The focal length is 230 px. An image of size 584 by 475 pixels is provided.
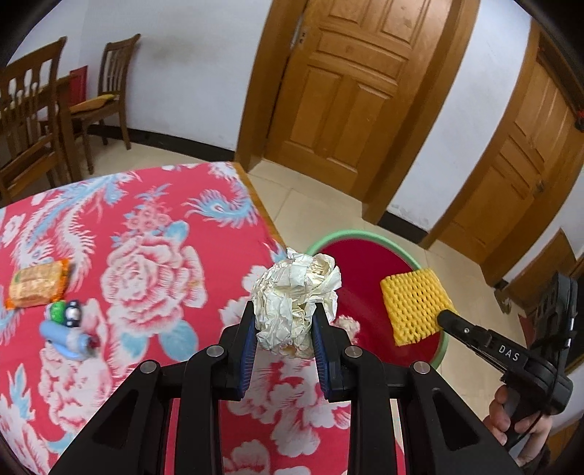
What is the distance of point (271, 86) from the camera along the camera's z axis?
107.0 centimetres

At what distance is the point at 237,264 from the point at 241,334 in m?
0.148

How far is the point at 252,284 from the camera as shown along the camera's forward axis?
0.720 feet

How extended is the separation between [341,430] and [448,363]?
108.9cm

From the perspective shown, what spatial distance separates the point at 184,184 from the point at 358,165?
1316 millimetres

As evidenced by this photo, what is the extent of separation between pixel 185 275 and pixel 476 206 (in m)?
1.819

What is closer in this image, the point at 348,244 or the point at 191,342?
the point at 191,342

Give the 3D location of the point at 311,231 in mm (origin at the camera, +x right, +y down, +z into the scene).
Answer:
(128, -100, 1166)

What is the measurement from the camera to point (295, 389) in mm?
160

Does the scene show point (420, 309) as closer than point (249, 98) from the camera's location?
Yes

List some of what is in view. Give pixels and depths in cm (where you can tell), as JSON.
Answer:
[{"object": "light blue tube", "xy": [68, 338]}, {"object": "net", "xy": [412, 305]}, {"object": "table", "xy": [153, 263], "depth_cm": 20.2}, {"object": "crumpled paper ball", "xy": [296, 298], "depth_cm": 11.1}]

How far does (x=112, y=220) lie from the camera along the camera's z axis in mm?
220

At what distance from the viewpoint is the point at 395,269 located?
0.367m

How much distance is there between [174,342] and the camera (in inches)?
6.26

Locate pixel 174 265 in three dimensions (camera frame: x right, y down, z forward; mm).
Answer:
(-114, 15, 209)

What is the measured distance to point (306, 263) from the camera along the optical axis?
117 millimetres

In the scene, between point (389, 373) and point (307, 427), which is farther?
point (307, 427)

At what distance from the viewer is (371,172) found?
1359 mm
